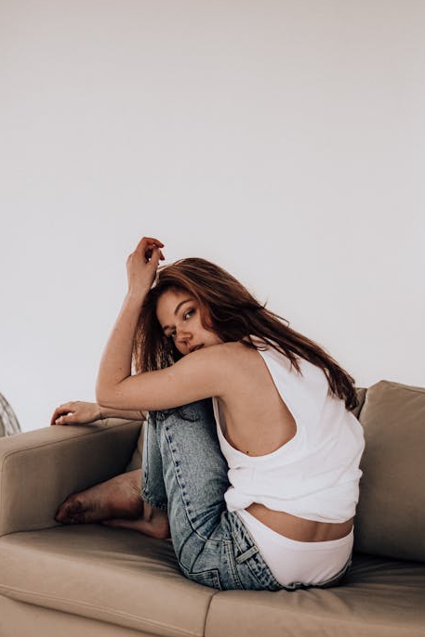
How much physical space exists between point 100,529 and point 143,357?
482 mm

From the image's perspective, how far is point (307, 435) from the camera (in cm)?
157

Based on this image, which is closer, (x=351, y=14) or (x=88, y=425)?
(x=88, y=425)

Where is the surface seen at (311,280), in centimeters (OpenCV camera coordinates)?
(35, -14, 269)

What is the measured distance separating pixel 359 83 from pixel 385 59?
0.37 feet

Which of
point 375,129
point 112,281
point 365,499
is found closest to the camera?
point 365,499

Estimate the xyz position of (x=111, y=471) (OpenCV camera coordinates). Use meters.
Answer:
(-0.30, 0.46, 2.22)

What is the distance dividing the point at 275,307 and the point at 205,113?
806 millimetres

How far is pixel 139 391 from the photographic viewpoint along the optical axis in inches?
65.7

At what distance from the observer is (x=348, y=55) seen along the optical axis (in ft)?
8.58

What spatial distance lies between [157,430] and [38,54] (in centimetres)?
209

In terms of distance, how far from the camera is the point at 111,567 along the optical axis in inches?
64.8

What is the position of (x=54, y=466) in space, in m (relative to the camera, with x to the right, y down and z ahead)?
(-0.42, 0.40, 1.99)

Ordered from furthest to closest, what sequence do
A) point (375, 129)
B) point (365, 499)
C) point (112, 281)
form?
1. point (112, 281)
2. point (375, 129)
3. point (365, 499)

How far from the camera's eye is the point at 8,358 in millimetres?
3306

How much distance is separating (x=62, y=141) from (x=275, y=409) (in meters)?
1.99

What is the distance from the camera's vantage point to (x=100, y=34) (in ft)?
10.1

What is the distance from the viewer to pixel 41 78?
10.5ft

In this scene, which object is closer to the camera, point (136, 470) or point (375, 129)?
point (136, 470)

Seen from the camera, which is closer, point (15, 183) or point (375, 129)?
point (375, 129)

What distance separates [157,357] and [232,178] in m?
1.14

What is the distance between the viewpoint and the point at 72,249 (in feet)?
10.3

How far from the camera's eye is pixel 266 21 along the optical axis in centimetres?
275
